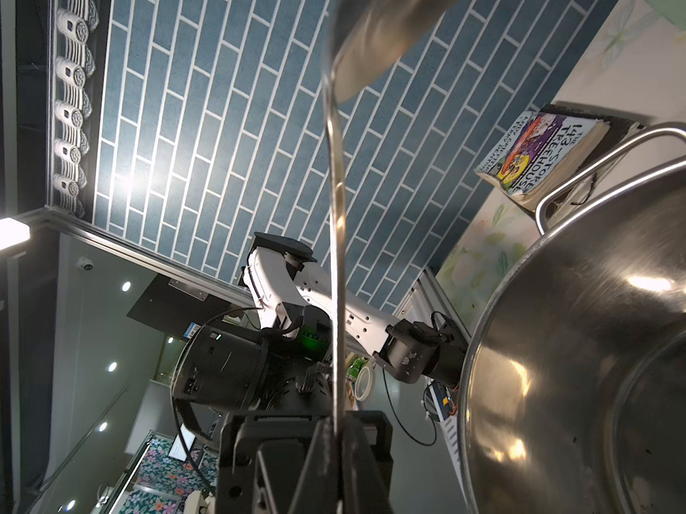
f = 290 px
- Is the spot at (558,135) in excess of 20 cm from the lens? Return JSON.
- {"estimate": true}
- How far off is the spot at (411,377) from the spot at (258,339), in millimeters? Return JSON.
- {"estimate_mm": 292}
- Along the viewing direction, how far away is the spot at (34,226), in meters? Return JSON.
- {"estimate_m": 0.644}
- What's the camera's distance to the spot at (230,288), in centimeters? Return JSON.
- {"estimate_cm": 79.7}
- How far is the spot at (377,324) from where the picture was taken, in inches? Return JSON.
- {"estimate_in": 18.0}
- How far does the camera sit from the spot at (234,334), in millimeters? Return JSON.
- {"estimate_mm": 214}
